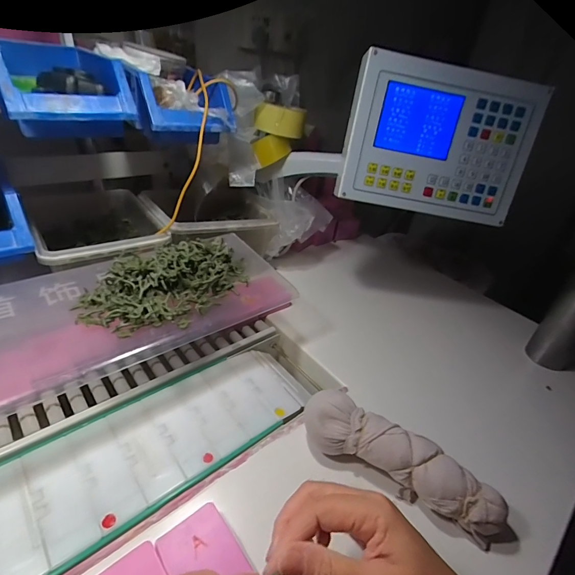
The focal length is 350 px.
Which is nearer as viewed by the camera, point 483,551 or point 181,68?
point 483,551

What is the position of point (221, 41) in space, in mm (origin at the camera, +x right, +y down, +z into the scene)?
(-160, -600, 856)

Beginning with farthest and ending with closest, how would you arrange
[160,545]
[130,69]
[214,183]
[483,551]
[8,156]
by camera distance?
[214,183]
[8,156]
[130,69]
[483,551]
[160,545]

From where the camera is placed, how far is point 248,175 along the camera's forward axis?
22.48 inches

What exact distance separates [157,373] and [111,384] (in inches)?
2.10

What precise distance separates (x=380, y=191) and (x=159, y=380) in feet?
1.265

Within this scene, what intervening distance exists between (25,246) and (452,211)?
21.32 inches

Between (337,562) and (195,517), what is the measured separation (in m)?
0.157

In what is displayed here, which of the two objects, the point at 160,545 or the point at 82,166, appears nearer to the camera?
the point at 160,545

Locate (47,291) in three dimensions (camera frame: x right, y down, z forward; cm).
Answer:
(-26.5, 0.4, 38.7)

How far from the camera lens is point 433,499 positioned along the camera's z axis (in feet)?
1.100

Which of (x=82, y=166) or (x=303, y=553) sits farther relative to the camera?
(x=82, y=166)

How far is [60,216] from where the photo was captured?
57.2 cm

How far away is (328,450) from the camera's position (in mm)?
368

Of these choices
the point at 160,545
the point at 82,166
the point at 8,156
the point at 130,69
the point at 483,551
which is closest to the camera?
the point at 160,545

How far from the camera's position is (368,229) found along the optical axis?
1.022 m

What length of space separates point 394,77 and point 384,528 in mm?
477

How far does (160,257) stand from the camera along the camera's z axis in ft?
1.330

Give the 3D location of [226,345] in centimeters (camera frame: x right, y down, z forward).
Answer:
(-8.7, 8.4, 50.2)

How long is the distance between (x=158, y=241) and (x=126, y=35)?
0.478 metres

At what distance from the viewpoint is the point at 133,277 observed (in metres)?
0.380

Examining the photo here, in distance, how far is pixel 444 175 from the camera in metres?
0.480

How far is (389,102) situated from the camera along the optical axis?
453 mm
